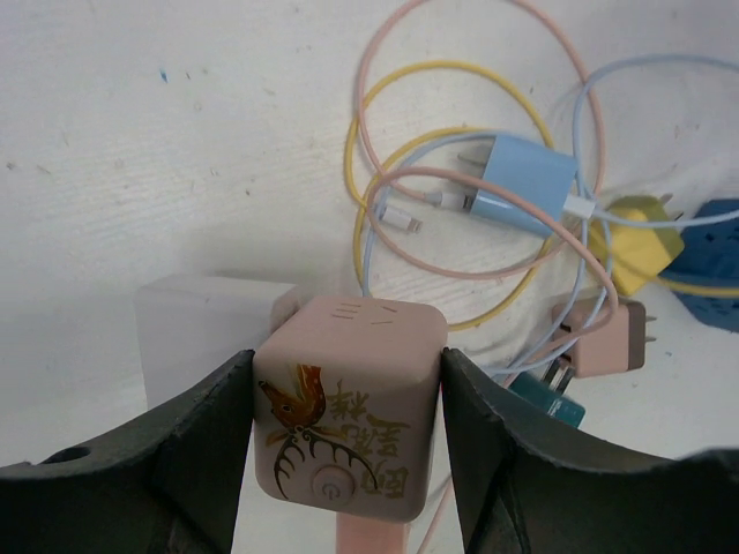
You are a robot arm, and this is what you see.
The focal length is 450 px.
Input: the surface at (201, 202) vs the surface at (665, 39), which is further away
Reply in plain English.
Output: The surface at (665, 39), by depth.
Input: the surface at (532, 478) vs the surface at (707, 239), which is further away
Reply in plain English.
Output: The surface at (707, 239), by depth.
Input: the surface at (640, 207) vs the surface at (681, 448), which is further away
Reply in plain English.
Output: The surface at (681, 448), by depth.
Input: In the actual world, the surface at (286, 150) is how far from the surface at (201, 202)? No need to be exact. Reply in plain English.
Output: It comes to 49 mm.
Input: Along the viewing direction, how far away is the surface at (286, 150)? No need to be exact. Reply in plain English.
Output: The depth is 222 mm.
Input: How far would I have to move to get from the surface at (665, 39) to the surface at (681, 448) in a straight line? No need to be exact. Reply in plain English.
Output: roughly 266 mm
